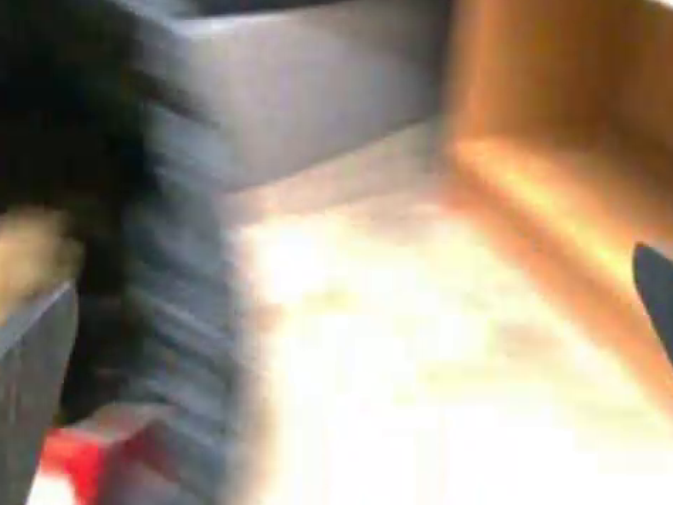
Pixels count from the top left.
Q: Quick one: depth of the point at x=44, y=173?
a) 68.9 cm
b) 32.3 cm
c) 15.2 cm
A: b
Q: I'm trying to tell which is farther from the camera, the point at x=591, y=404 or the point at x=611, y=216.
a) the point at x=591, y=404
b) the point at x=611, y=216
A: b
Q: Please report the distance between the lens and the point at x=66, y=101.
a) 47.4 cm
b) 30.2 cm
c) 74.4 cm
d) 116.6 cm
A: b
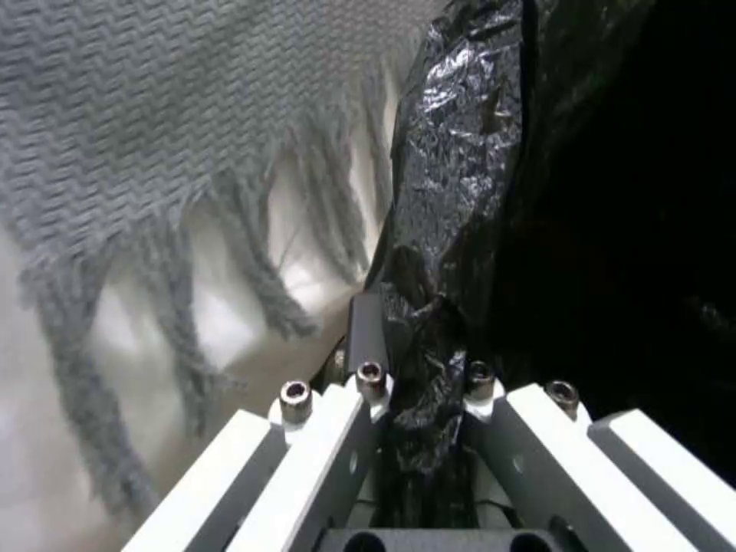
Q: Quick one: depth of the point at x=75, y=51?
a) 17.4 cm
b) 6.7 cm
c) 10.8 cm
A: a
Q: I'm trying to tell which is farther from the camera, the point at x=52, y=353 or the point at x=347, y=248.
a) the point at x=347, y=248
b) the point at x=52, y=353
A: a
Q: Please report the distance between the lens and the point at x=300, y=214.
a) 26.6 cm
b) 43.8 cm
A: a
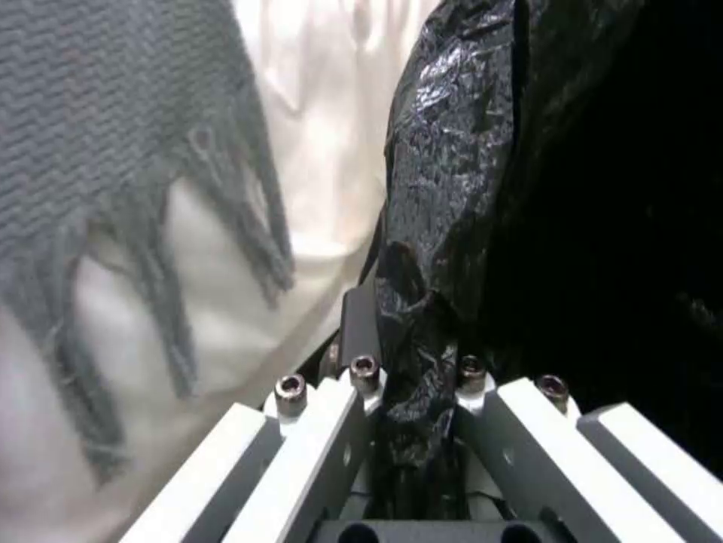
Q: Quick one: depth of the point at x=194, y=158?
a) 22.7 cm
b) 11.0 cm
A: a
Q: I'm trying to tell which is farther from the camera, the point at x=175, y=209 or the point at x=55, y=269.
a) the point at x=55, y=269
b) the point at x=175, y=209
A: b
Q: Please report the distance between the lens and the point at x=224, y=249.
a) 23.8 cm
b) 87.5 cm
c) 167.8 cm
d) 45.6 cm
A: a
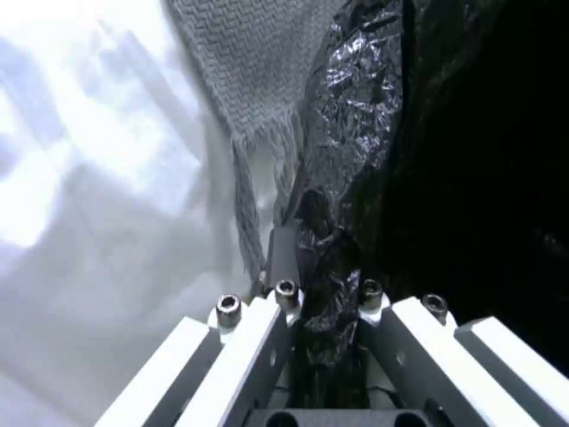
Q: Quick one: depth of the point at x=165, y=315?
a) 5.2 cm
b) 21.9 cm
c) 2.5 cm
d) 10.6 cm
A: b
Q: I'm trying to tell which is farther from the camera, the point at x=259, y=105 or the point at x=185, y=85.
a) the point at x=259, y=105
b) the point at x=185, y=85
A: a
Q: Please report the distance between the lens and the point at x=41, y=34.
a) 9.3 cm
b) 18.4 cm
A: b
